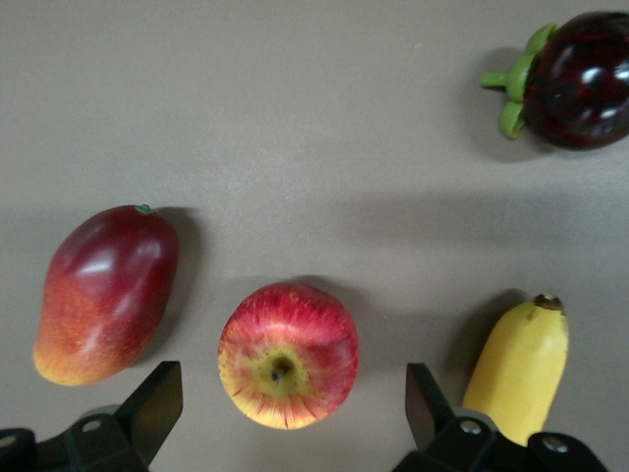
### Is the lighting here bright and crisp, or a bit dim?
The lighting is a bit dim and muted, with soft shadows and some shiny highlights, though things are still easy to make out.

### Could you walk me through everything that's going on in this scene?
A plain greyish-beige surface holds a red and yellow mango-like fruit on the left, a red and yellow apple near the middle, and a short yellow banana on the right. A dark, glossy round fruit with a green stem and leafy cap sits at the upper right, partly cut off by the edge of the picture. Two black gripper fingers reach in from the bottom, one of them overlapping the view of the banana.

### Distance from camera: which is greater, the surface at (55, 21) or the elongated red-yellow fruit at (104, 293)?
surface at (55, 21)

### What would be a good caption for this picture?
Four fruits, real or imitation, lie spread out on a plain surface in front of a black gripper.

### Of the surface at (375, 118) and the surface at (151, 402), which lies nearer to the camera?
surface at (151, 402)

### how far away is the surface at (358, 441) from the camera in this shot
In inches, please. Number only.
10

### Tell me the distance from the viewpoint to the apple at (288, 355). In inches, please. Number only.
7

